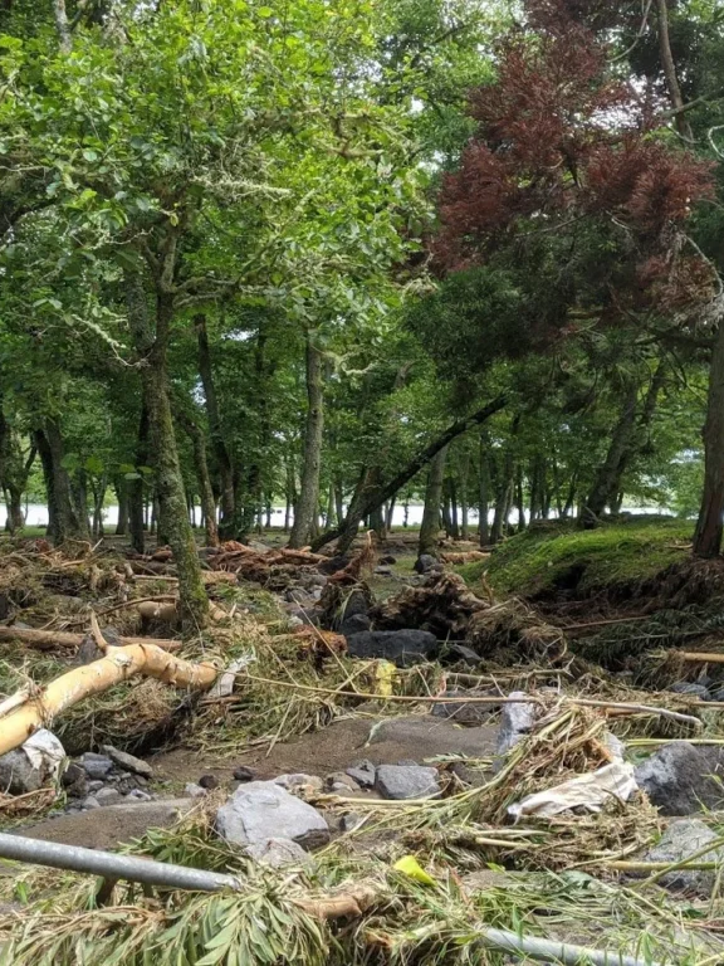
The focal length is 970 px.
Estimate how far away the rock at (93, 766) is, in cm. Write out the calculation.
Endpoints: (78, 763), (113, 764)
Actual size ≈ 22.0 cm
Size in the image = sqrt((113 - 78)^2 + (764 - 763)^2) = 35 px
Depth = focal length * actual size / size in the image = 970 * 22.0 / 35 = 609.7 cm
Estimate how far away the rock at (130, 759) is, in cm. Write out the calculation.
Endpoints: (100, 749), (153, 774)
Actual size ≈ 37.2 cm
Size in the image = sqrt((153 - 100)^2 + (774 - 749)^2) = 59 px
Depth = focal length * actual size / size in the image = 970 * 37.2 / 59 = 611.6 cm
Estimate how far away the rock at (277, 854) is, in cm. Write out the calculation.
Endpoints: (248, 854), (308, 852)
Actual size ≈ 23.1 cm
Size in the image = sqrt((308 - 248)^2 + (854 - 852)^2) = 60 px
Depth = focal length * actual size / size in the image = 970 * 23.1 / 60 = 373.4 cm
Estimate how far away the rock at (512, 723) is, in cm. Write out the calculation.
Endpoints: (514, 691), (505, 753)
Actual size ≈ 35.5 cm
Size in the image = sqrt((514 - 505)^2 + (753 - 691)^2) = 63 px
Depth = focal length * actual size / size in the image = 970 * 35.5 / 63 = 546.6 cm
